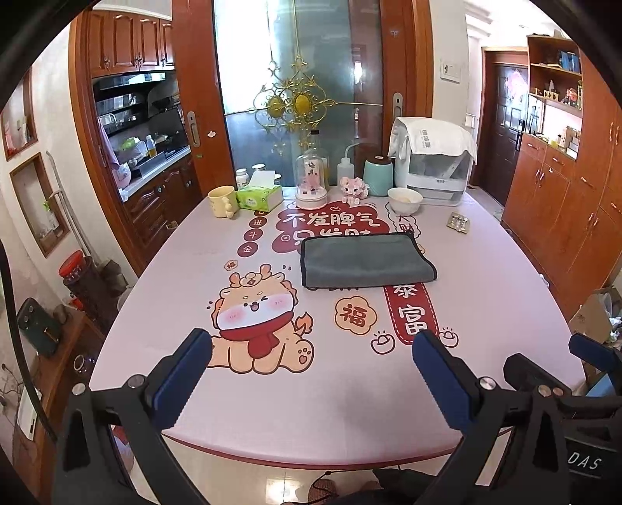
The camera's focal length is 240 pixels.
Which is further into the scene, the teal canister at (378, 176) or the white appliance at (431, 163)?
The teal canister.

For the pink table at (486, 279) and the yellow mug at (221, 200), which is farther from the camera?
The yellow mug.

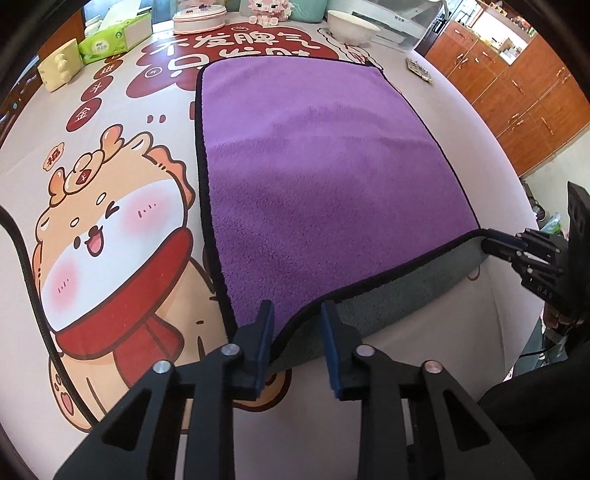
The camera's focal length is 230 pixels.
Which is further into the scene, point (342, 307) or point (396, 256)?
Point (396, 256).

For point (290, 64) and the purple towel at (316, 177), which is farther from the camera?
Point (290, 64).

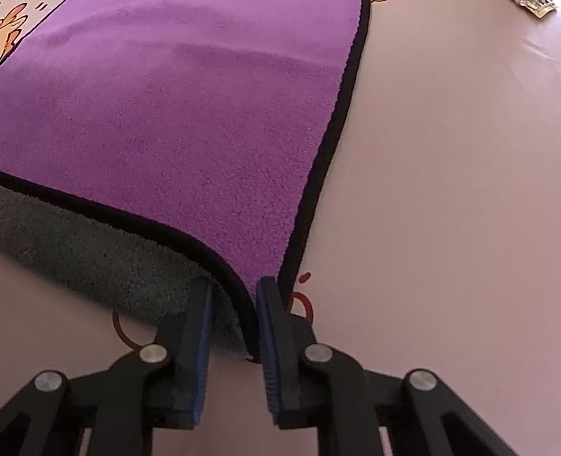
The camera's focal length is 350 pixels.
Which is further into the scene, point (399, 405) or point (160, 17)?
Point (160, 17).

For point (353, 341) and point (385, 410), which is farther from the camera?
Point (353, 341).

